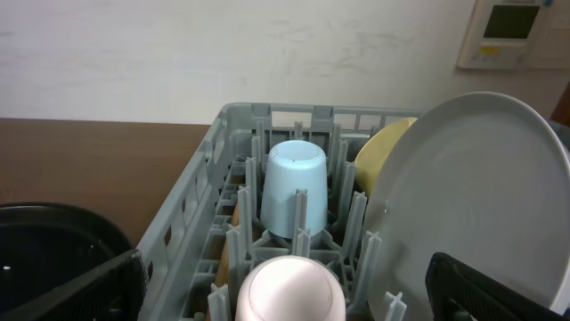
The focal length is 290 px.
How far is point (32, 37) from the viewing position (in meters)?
0.544

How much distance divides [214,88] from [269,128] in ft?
0.668

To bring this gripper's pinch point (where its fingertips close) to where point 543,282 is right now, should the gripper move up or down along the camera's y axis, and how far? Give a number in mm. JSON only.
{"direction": "down", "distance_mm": 26}

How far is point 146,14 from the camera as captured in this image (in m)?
0.527

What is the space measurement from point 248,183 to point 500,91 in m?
0.590

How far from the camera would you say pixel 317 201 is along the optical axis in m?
0.297

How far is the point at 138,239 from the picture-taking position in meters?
0.332

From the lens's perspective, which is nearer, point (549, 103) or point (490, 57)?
point (490, 57)

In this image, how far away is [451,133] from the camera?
225 millimetres

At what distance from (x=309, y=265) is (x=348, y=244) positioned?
14.6cm

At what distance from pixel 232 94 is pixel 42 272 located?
0.423 m

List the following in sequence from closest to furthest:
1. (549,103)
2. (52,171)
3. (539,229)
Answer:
(539,229)
(52,171)
(549,103)

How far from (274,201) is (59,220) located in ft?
0.850

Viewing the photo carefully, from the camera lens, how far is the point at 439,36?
544 mm

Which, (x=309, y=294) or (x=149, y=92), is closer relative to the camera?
(x=309, y=294)

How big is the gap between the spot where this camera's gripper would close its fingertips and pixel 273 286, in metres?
0.076

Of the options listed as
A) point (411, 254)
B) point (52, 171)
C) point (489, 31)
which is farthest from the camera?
point (489, 31)

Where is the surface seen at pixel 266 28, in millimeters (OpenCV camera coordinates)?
(-29, -244, 540)

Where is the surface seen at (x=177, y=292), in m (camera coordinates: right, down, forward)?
(-0.087, 0.110, 0.240)

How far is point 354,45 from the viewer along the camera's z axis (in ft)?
1.813

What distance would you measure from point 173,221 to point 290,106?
271mm

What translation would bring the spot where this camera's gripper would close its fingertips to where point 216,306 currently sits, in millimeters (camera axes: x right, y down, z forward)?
(-40, 54, 81)

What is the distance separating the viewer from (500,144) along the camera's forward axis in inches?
7.24

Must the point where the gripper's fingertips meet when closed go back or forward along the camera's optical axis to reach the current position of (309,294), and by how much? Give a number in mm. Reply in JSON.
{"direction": "forward", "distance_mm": 61}

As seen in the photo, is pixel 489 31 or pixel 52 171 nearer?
pixel 52 171

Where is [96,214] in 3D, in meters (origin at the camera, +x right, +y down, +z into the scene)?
(-0.215, 0.063, 0.332)

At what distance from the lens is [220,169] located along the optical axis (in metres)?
0.386
